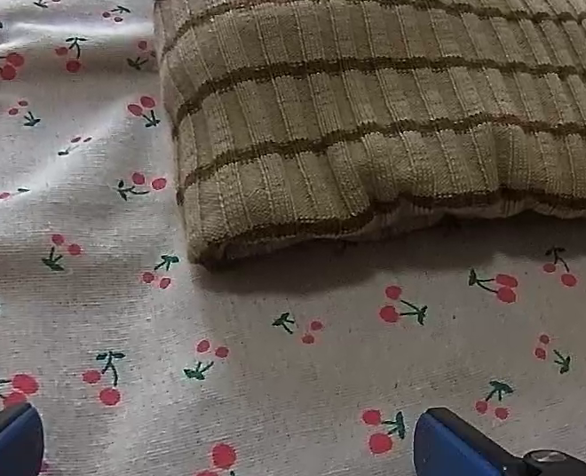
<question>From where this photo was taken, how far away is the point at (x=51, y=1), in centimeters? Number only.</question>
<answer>28.1</answer>
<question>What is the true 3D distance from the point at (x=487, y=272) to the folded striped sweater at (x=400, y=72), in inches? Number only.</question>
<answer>2.8</answer>
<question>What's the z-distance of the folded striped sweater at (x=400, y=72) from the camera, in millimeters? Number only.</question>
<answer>214</answer>
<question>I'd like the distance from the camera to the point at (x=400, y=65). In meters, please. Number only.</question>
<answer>0.214</answer>
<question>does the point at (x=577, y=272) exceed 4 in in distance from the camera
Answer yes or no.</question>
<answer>yes</answer>
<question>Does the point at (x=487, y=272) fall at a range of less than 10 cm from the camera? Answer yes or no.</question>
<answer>no</answer>
